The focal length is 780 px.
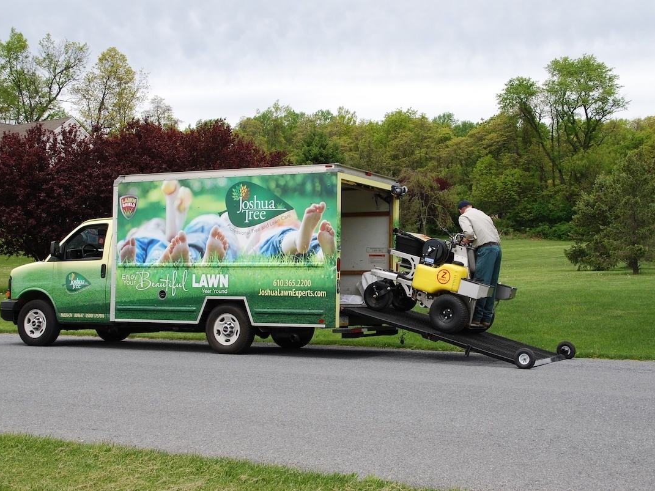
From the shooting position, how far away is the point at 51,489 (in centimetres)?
481

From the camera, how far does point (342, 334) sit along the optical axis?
11944 mm

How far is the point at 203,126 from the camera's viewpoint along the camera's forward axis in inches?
1079

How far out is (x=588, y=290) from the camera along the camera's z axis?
2221cm

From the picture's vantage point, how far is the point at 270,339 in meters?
15.1

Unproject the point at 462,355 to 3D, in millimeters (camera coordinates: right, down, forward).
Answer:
(2129, 1734, 12263)

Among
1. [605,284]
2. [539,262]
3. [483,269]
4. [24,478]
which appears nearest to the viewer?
[24,478]

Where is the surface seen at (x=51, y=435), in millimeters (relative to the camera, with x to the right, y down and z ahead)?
(-2288, 1574, 6461)

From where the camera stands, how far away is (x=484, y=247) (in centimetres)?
1146

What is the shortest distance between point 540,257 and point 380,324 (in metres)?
40.2

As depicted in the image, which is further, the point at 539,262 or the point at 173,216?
the point at 539,262

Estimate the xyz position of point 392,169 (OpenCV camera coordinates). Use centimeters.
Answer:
(615, -718, 7316)

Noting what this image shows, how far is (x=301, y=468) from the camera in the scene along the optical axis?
5497 millimetres

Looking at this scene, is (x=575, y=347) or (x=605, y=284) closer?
(x=575, y=347)

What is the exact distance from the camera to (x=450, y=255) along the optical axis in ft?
38.6

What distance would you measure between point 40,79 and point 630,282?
193 ft

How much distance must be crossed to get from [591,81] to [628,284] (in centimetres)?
5858

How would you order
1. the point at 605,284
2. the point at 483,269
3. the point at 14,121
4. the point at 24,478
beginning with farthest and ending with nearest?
the point at 14,121, the point at 605,284, the point at 483,269, the point at 24,478

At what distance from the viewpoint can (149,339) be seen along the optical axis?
15597 mm

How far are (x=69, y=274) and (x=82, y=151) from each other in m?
14.1

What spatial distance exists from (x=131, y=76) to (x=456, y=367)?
58845 millimetres

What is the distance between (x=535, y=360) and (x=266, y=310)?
408 centimetres
